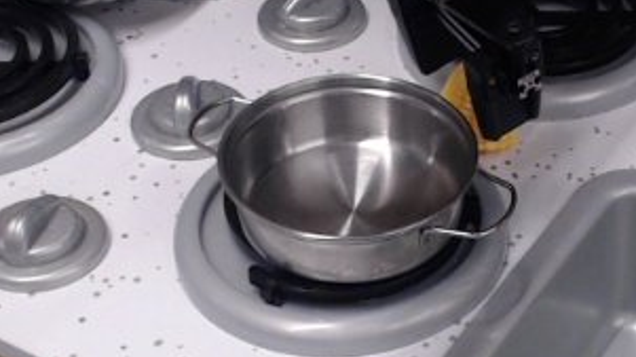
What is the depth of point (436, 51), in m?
0.565
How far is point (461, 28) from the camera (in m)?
0.509
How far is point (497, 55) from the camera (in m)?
0.488
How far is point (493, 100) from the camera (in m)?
0.503
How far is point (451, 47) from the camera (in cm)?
56.8
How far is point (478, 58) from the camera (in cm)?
49.4
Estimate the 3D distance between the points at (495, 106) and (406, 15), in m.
0.067
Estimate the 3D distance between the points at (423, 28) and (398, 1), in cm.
2.2
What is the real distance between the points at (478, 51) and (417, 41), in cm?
6.2
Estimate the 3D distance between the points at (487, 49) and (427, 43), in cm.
7.2
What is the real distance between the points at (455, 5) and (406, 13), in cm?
5.4
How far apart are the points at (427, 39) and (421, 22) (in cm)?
1.1
